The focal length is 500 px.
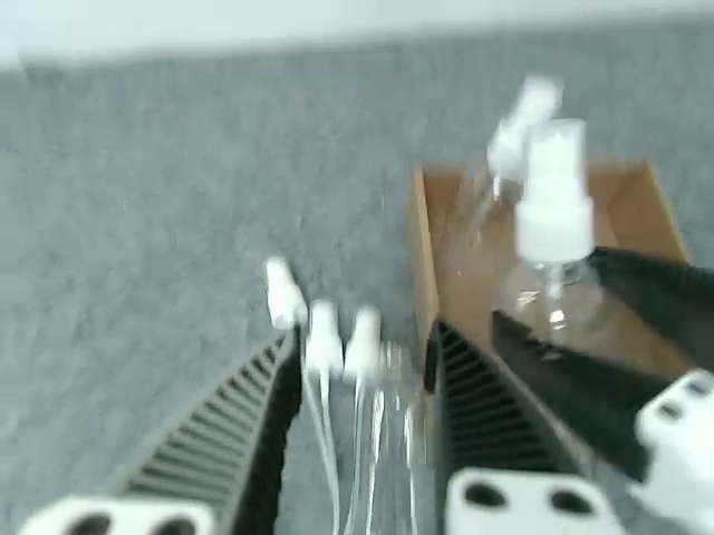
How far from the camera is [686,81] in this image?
1.523ft

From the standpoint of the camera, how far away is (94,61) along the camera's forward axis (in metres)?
0.467

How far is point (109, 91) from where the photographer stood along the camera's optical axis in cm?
44.8

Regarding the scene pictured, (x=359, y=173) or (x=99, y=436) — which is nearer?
(x=99, y=436)

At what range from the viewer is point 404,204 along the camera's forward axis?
0.388 m

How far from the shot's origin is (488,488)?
0.076m

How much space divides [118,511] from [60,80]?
19.46 inches

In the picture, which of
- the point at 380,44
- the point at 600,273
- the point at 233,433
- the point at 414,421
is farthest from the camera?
the point at 380,44

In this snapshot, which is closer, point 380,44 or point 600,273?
point 600,273

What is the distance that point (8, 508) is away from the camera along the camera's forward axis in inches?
11.03

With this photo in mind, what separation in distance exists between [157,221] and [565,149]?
0.998ft

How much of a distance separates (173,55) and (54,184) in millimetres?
167

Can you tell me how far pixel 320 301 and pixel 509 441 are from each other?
263mm

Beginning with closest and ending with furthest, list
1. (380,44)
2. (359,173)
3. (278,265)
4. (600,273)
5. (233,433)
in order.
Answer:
(233,433) < (600,273) < (278,265) < (359,173) < (380,44)

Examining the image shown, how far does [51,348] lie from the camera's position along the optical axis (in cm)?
32.9

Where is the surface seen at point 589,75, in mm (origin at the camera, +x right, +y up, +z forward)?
(216, 180, 466)

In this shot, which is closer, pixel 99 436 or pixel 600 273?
pixel 600 273

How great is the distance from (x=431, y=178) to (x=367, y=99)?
0.485ft

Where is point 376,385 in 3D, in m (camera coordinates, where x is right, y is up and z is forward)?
(0.013, -0.072, 0.313)

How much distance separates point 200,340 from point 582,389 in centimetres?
25.1

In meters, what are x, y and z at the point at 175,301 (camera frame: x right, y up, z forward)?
(-0.123, -0.021, 0.345)

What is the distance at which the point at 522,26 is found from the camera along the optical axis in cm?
49.7

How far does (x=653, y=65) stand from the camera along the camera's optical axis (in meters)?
0.475
